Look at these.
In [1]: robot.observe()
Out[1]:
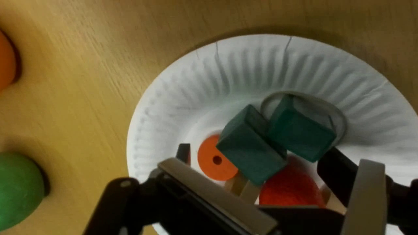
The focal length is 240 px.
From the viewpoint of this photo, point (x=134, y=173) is 224 mm away.
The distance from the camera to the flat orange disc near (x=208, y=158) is 201 mm.
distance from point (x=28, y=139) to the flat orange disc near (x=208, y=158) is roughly 213 mm
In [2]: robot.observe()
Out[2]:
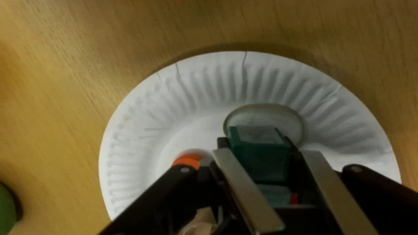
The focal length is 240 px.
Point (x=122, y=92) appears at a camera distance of 193 mm.
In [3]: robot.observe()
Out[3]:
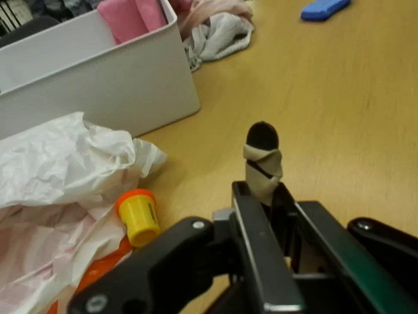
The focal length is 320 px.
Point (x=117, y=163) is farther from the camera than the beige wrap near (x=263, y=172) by 242 mm.
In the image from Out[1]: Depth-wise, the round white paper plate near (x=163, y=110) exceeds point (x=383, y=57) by 46 mm.
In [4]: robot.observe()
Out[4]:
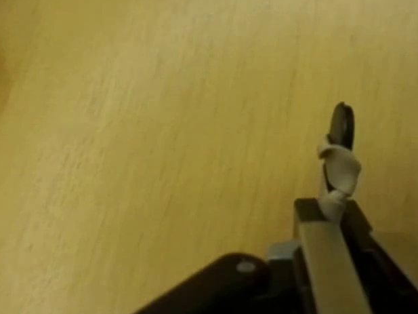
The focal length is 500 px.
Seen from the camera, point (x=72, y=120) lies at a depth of 317 mm.
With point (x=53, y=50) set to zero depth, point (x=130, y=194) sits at -66 mm.
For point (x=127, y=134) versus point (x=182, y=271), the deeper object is point (x=127, y=134).
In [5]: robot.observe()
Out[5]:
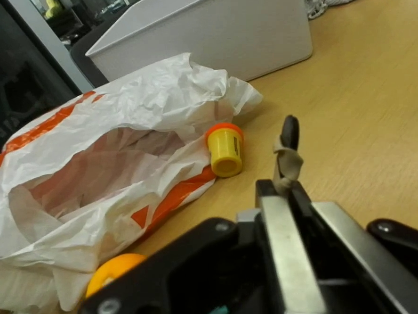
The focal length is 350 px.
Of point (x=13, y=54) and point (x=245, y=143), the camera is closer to point (x=245, y=143).
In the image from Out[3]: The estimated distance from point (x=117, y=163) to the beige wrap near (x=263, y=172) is 279 mm.
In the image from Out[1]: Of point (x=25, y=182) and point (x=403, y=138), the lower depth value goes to point (x=403, y=138).
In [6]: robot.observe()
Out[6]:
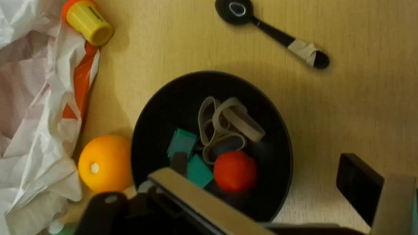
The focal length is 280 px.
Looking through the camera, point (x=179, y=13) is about 369 mm away.
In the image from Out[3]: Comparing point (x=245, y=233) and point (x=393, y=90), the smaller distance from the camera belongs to point (x=245, y=233).
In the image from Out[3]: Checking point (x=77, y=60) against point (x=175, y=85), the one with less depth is point (x=175, y=85).
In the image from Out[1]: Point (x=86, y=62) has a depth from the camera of 210 mm.
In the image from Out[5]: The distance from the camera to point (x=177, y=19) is 537 mm.
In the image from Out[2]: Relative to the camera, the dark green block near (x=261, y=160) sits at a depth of 135 mm.
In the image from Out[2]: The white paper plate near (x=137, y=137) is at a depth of 188 mm.
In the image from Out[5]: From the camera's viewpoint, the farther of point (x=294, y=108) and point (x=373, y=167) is point (x=294, y=108).
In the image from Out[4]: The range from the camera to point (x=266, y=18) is 305 mm.
